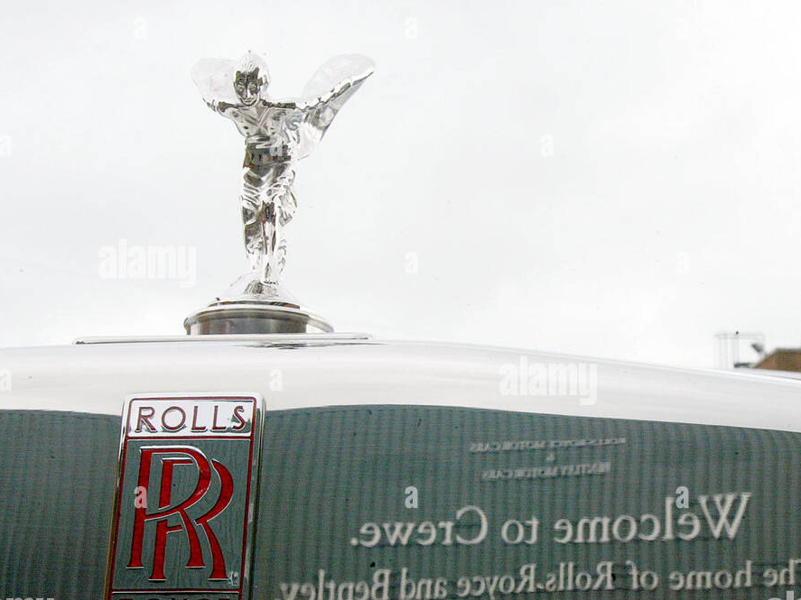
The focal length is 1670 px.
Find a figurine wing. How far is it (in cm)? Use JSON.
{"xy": [329, 96], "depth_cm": 58.5}
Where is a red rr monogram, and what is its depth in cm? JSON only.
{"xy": [180, 510], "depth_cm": 45.0}
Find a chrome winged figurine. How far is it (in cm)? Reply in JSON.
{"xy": [274, 143], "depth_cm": 58.8}
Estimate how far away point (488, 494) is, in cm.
44.2
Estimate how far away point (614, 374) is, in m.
0.475
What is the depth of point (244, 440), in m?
0.455
